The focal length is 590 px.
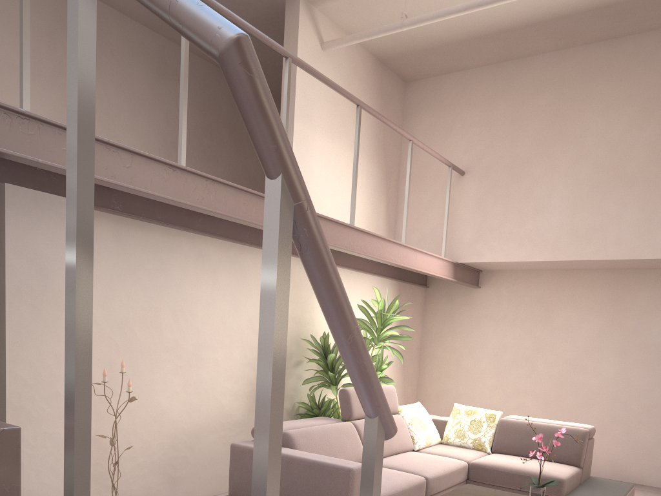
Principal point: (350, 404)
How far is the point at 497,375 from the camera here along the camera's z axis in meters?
6.97

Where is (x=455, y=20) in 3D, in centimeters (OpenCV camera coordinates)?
(95, -349, 531)

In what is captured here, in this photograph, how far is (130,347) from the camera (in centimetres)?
396

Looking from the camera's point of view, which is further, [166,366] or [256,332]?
[256,332]

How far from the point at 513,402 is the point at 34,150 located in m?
5.52

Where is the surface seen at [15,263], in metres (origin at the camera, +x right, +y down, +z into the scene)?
(-1.78, -0.75, 3.11)

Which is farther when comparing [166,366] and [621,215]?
[621,215]

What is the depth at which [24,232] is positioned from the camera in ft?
10.3

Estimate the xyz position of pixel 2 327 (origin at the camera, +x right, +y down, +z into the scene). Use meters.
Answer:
(-1.85, -0.41, 3.12)

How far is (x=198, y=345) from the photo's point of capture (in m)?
4.45

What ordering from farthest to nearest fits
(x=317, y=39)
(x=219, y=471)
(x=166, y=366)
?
(x=317, y=39) > (x=219, y=471) > (x=166, y=366)

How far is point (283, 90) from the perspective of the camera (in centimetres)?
524

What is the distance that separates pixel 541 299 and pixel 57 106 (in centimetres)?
518

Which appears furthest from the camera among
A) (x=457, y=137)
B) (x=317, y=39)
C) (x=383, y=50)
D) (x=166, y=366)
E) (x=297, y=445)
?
(x=457, y=137)

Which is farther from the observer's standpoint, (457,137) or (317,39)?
(457,137)

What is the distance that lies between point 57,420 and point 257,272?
2116 mm

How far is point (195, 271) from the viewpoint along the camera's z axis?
4.34 m

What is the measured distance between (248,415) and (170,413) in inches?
32.7

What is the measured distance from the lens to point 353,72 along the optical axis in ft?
19.1

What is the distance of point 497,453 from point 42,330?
3.77 meters

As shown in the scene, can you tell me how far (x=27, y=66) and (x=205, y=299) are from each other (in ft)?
6.70

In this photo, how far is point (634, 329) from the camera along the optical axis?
611 centimetres

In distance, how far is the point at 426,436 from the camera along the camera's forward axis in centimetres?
528
